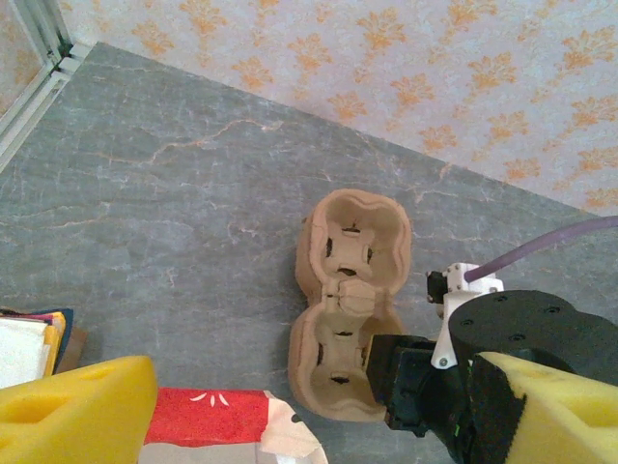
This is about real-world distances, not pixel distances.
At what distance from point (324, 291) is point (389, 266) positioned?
7.8cm

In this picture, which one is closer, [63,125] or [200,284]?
[200,284]

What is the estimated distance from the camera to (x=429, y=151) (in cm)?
58.8

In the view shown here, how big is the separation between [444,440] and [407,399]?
0.119 ft

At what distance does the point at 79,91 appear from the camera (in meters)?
0.500

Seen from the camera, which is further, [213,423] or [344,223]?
[344,223]

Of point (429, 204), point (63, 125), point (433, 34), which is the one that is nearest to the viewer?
point (433, 34)

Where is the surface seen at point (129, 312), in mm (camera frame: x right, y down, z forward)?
(-186, 85, 404)

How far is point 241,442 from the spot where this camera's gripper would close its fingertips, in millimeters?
99

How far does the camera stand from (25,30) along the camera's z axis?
1.658 feet

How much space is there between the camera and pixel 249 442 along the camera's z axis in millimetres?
168

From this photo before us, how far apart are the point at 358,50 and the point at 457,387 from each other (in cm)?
39.8

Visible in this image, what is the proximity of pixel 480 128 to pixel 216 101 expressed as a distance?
375 mm

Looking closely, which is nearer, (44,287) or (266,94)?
(44,287)

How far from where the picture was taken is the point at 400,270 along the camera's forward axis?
379mm

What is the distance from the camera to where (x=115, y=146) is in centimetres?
47.9

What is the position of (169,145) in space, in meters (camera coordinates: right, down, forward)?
(-0.177, -0.115, 0.497)

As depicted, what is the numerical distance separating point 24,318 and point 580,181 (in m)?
0.721

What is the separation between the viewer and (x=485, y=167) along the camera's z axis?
1.946ft

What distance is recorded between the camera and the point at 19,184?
1.420 ft

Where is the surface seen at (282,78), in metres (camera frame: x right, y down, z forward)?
(-0.031, -0.216, 0.531)

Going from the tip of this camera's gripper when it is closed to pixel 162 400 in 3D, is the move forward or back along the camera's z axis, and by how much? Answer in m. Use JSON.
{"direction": "forward", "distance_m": 0.079}

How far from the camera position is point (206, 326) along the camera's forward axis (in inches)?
16.36

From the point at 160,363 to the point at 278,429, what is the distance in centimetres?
26.6

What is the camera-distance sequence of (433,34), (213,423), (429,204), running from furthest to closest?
(429,204) > (433,34) > (213,423)

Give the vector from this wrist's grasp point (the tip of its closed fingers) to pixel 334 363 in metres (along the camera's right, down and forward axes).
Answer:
(0.029, 0.097, 0.287)

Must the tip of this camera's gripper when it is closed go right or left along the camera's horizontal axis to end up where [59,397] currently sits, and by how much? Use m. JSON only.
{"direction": "left", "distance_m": 0.048}
